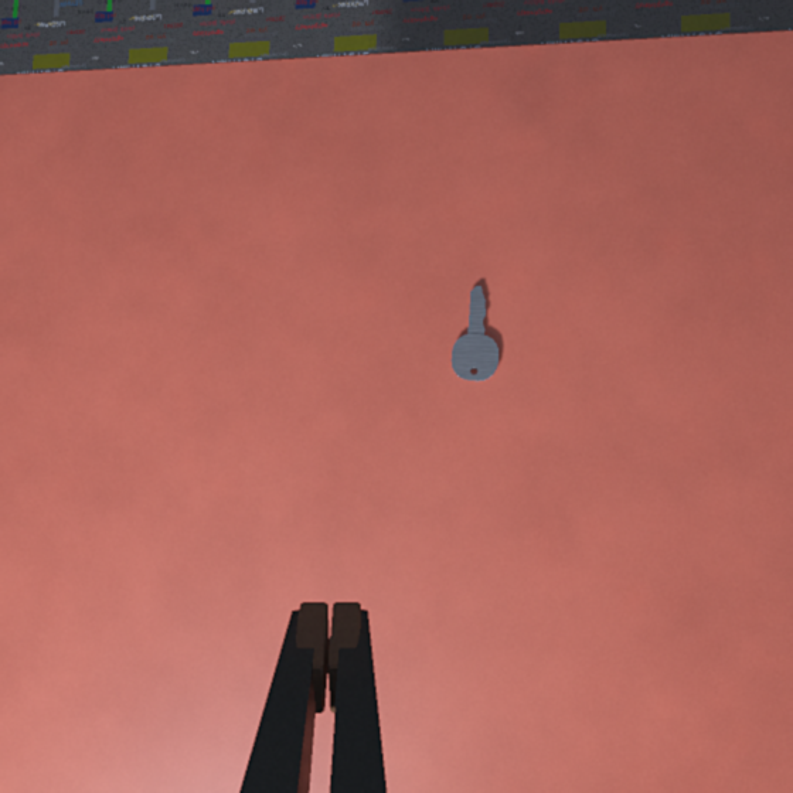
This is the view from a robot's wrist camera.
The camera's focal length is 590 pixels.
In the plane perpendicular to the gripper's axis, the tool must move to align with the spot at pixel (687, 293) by 170 millimetres to the right and 13 millimetres up.
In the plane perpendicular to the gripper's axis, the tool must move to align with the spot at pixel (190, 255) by 94 millimetres to the left and 19 millimetres up.
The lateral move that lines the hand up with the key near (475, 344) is 63 millimetres to the right.
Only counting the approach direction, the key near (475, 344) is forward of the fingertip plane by 183 millimetres.
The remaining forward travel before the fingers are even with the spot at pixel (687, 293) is 186 millimetres.
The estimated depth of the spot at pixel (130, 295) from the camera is 340 millimetres.
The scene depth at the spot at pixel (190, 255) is 338 millimetres.
